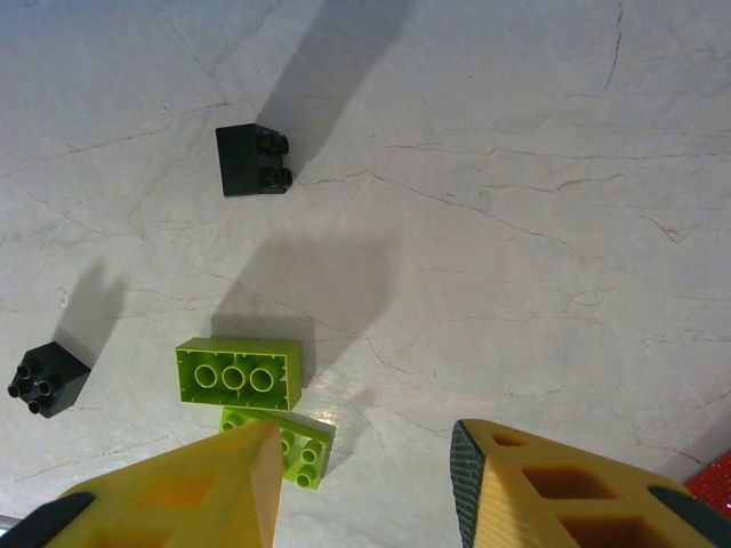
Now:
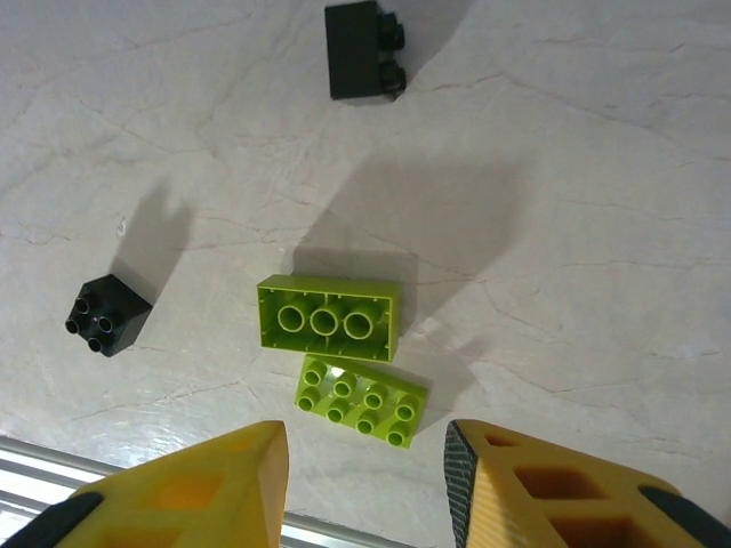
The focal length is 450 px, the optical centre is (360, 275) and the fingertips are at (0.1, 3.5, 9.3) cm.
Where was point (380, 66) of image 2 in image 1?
[261, 171]
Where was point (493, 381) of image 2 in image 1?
[385, 424]
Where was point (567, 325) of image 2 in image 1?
[439, 373]
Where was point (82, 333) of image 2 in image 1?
[24, 397]
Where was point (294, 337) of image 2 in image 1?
[210, 392]
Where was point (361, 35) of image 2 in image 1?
[244, 149]
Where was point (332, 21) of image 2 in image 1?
[221, 138]
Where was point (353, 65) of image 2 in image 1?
[239, 171]
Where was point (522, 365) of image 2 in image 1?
[407, 409]
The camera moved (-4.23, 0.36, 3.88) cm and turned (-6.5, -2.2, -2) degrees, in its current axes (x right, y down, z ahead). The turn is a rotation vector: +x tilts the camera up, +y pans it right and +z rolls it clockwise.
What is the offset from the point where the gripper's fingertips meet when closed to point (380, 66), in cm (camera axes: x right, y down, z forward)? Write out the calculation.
Match in image 1: (261, 171)
Lens distortion: small
With the camera's turn undone = (261, 171) rotated by (6.5, 2.2, 2) degrees = (281, 113)
Shift in x = 281 - 380 = -99 px
Pixels from centre = 281 - 360 = -79 px
Depth = (focal length * move right - pixels from centre * move ahead) / shift = (450 * (-4.23) - (-79) * 3.88) / (-99) = (-1903.5 - (-306.52)) / (-99) = -1596.98 / (-99) = 16.1 cm
Right of the camera = (x - centre x) * depth / focal length = (380 - 360) * 16.1 / 450 = 0.7 cm
Down from the camera = (y - centre y) * depth / focal length = (66 - 275) * 16.1 / 450 = -7.5 cm
From the fingertips = (right, down, depth) - fingertips = (0.7, -7.5, 16.1) - (0.1, 3.5, 9.3) = (0.6, -11.0, 6.8) cm
Between the fingers? no
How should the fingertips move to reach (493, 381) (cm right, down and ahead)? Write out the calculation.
Match in image 1: (385, 424)
Lens distortion: small
With the camera's turn undone = (385, 424) rotated by (6.5, 2.2, 2) degrees = (397, 371)
Shift in x = 397 - 493 = -96 px
Pixels from centre = 397 - 360 = 37 px
Depth = (focal length * move right - pixels from centre * move ahead) / shift = (450 * (-4.23) - 37 * 3.88) / (-96) = (-1903.5 - 143.56) / (-96) = -2047.06 / (-96) = 21.3 cm
Right of the camera = (x - centre x) * depth / focal length = (493 - 360) * 21.3 / 450 = 6.3 cm
Down from the camera = (y - centre y) * depth / focal length = (381 - 275) * 21.3 / 450 = 5.0 cm
From the fingertips = (right, down, depth) - fingertips = (6.3, 5.0, 21.3) - (0.1, 3.5, 9.3) = (6.2, 1.5, 12.0) cm
Between the fingers? no
